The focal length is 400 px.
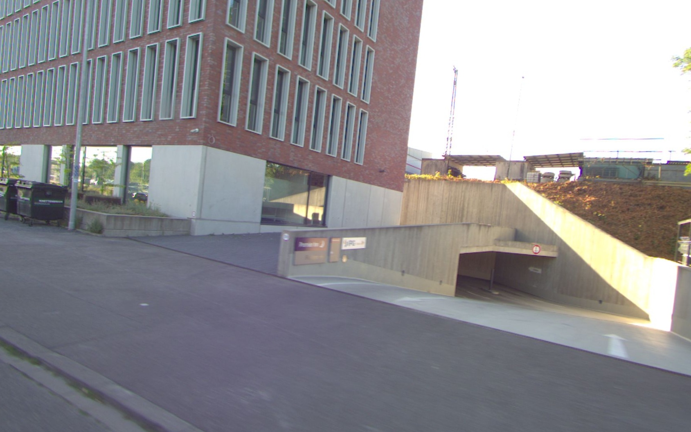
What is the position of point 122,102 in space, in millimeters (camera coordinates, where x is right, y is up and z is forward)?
(-9581, 4678, 17414)

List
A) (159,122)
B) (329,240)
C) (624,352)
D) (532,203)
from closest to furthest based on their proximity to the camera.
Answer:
(624,352), (329,240), (159,122), (532,203)

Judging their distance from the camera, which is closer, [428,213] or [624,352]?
[624,352]

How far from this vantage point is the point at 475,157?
43.0m

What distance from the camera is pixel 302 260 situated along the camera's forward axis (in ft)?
30.2

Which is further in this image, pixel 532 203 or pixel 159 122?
pixel 532 203

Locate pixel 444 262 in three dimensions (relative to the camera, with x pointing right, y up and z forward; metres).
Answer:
(4.23, -1.92, 17.39)

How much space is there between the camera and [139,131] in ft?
54.7

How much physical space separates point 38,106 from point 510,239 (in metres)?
30.3

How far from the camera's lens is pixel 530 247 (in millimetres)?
25114

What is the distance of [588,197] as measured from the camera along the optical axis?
31063 mm

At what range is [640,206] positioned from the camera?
29.1 m

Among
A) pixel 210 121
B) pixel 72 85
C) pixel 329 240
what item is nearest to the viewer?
pixel 329 240

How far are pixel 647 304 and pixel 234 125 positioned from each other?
20.5 metres

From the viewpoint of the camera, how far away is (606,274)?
862 inches

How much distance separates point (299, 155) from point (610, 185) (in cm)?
2642

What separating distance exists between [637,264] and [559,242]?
18.2 ft

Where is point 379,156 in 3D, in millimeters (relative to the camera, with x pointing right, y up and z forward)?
(2058, 3514, 25035)

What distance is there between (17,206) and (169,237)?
5.10 metres

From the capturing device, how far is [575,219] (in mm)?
24475

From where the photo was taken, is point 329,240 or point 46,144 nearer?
point 329,240

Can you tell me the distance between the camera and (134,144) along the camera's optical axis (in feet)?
55.2

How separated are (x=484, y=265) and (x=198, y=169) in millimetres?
25040
